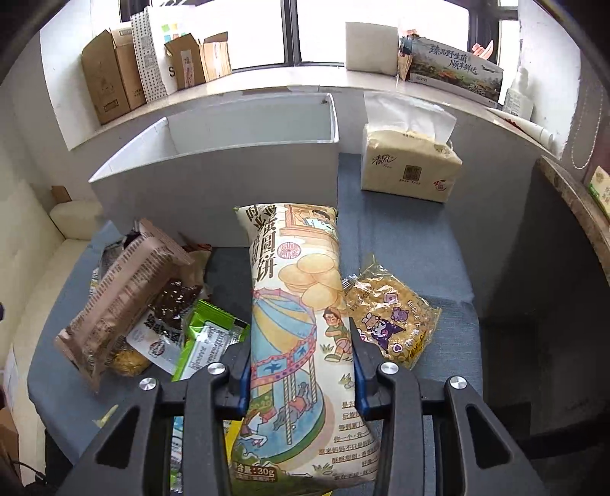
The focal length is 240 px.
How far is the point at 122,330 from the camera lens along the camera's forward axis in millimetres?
160

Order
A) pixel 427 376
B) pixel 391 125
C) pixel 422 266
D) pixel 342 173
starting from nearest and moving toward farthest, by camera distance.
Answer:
pixel 427 376, pixel 422 266, pixel 391 125, pixel 342 173

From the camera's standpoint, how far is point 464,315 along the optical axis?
188mm

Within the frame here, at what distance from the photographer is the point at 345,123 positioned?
35.3cm

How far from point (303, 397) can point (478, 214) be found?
1.813ft

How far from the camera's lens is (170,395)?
0.06m

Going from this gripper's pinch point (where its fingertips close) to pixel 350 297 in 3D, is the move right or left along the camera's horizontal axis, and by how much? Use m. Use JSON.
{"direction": "right", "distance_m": 0.040}

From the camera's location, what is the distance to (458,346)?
0.561 ft

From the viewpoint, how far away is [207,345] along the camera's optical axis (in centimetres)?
14.9

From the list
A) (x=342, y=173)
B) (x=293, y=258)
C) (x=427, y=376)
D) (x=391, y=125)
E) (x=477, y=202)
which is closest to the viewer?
(x=293, y=258)

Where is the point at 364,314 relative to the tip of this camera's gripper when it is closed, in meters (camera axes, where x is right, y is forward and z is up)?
(0.050, 0.051, -0.004)

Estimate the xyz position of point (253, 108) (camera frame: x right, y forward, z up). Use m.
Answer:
(-0.073, 0.300, 0.241)

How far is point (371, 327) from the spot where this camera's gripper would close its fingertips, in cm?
7.1

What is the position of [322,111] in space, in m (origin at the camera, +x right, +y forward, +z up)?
(0.033, 0.296, 0.228)

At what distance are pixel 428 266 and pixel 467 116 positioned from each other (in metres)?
0.31

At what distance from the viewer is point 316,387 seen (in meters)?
0.07

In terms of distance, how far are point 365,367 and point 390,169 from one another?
271 mm

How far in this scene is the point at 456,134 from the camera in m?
0.30

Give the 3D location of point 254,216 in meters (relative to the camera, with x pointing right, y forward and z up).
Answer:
(-0.028, 0.137, 0.029)

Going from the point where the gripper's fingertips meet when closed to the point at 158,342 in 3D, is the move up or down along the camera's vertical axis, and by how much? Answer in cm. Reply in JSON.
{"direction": "down", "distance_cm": 3.3}

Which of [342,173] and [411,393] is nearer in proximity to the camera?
[411,393]

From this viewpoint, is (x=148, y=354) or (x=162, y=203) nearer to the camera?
(x=148, y=354)

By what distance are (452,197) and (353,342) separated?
1.530 ft

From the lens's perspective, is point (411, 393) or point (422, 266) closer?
point (411, 393)

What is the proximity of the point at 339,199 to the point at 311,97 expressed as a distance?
16.4 centimetres

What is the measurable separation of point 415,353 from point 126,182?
314 millimetres

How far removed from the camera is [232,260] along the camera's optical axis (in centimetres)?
24.8
